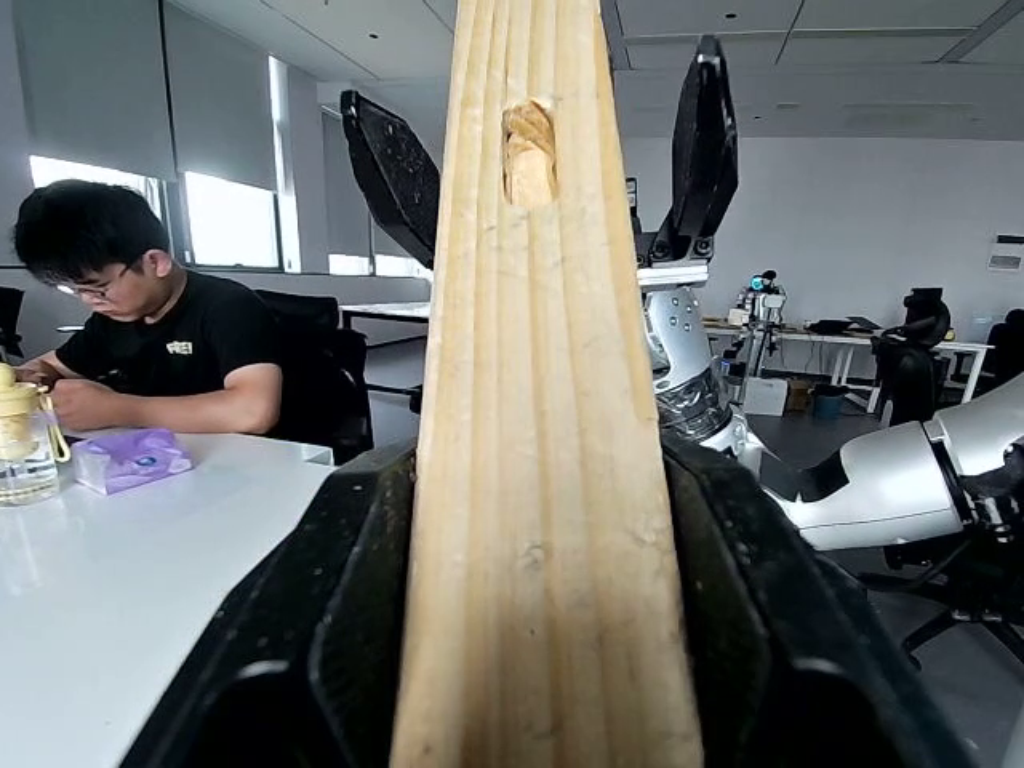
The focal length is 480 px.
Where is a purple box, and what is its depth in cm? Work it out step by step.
Location: (130, 461)
Endpoints: (122, 432), (139, 486)
Span in pixels = √((139 − 122)² + (486 − 432)²) = 57 px
Real span ≈ 8.6 cm
Depth = focal length × real span / span in pixels = 480 × 8.6 / 57 = 72.4 cm
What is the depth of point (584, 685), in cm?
6.0
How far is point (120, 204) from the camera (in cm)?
86.0
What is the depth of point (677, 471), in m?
0.07
